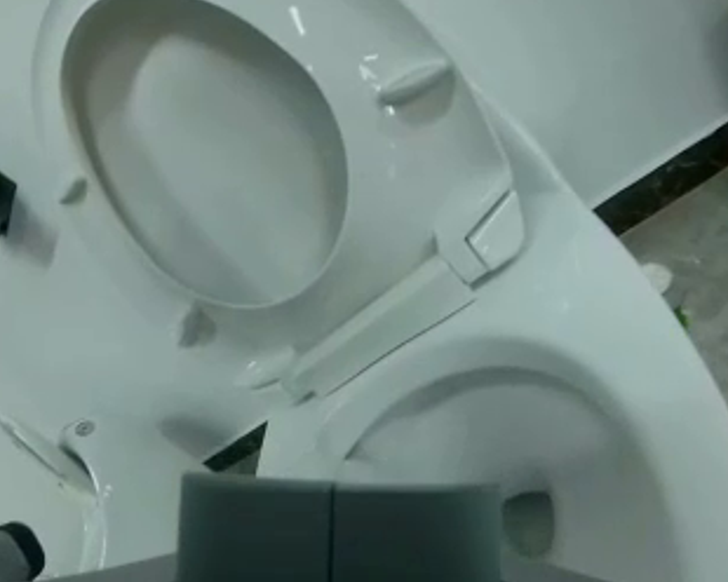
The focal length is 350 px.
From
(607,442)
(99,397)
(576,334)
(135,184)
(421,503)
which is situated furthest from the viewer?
(99,397)

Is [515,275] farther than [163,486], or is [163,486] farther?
[163,486]

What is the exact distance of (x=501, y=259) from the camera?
254 mm

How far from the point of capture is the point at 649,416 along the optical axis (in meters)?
0.13

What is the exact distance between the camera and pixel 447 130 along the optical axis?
23.7 centimetres

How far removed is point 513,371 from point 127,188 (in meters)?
0.40

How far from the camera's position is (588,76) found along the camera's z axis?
0.52 meters

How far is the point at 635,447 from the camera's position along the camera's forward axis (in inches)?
5.17

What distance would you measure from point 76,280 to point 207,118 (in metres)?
0.74

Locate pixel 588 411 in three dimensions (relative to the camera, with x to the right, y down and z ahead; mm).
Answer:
(187, 92, 253)

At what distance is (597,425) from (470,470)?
155 millimetres

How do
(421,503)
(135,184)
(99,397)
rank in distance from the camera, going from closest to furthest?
(421,503), (135,184), (99,397)

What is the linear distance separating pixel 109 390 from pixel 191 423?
301mm

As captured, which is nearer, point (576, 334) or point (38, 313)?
point (576, 334)

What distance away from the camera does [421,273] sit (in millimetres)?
271

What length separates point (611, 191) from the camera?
24.51 inches

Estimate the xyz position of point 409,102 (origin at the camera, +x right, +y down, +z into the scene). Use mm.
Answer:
(30, -126, 231)

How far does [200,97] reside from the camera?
29.4cm

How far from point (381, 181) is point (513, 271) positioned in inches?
4.54

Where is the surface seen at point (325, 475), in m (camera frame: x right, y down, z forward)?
(-0.036, 0.172, 0.301)

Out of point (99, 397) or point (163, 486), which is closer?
point (163, 486)

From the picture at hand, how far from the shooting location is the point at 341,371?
312 millimetres

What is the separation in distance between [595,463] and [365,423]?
0.21 metres
